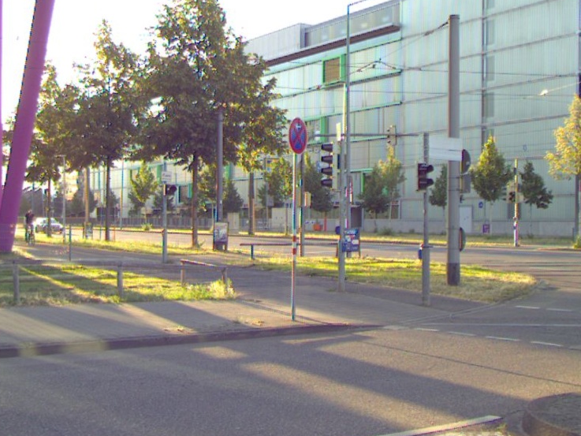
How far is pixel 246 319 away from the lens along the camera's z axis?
11.9 m

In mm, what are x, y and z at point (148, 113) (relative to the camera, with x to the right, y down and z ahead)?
(-7380, -5218, 39520)

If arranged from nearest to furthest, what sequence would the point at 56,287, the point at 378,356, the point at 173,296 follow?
the point at 378,356 → the point at 173,296 → the point at 56,287

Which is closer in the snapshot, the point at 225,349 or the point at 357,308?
the point at 225,349

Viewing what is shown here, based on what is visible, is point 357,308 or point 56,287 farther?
point 56,287

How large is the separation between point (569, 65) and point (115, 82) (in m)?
47.6

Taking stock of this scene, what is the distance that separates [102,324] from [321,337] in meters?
3.11

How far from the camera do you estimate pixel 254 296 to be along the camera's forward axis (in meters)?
15.6

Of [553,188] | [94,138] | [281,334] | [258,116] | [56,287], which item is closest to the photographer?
[281,334]

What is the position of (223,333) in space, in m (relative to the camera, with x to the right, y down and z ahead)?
(-1.00, 1.61, 11.28)

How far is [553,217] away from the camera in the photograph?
77.2m

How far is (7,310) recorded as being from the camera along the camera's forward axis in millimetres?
11672

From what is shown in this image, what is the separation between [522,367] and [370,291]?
900 centimetres

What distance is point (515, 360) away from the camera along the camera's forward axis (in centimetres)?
915

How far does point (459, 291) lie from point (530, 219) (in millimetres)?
64052

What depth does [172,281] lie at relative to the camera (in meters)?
18.0

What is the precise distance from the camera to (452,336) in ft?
36.8

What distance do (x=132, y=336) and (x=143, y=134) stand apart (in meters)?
28.2

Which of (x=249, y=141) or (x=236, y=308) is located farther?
(x=249, y=141)

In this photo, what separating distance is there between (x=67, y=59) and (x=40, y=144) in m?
8.27

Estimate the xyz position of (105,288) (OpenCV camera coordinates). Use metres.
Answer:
(-3.91, 1.42, 15.99)

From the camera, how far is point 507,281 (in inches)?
756

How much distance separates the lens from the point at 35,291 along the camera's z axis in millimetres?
14830
